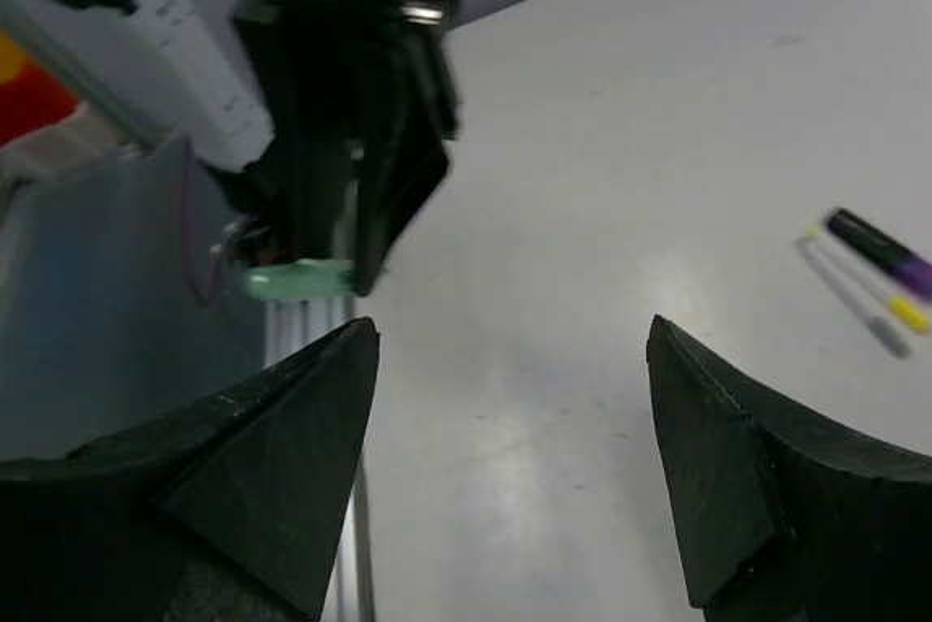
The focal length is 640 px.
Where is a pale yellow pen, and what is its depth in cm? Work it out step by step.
Location: (906, 312)
Edges: (809, 230), (930, 331)
Apparent size = sqrt((930 - 809)**2 + (331 - 230)**2) = 158 px
Real size ~ 12.4 cm
Distance = focal length * real size / apparent size = 640 * 12.4 / 158 = 50.2 cm
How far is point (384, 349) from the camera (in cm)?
62.6
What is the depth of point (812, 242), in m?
0.555
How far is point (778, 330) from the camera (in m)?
0.527
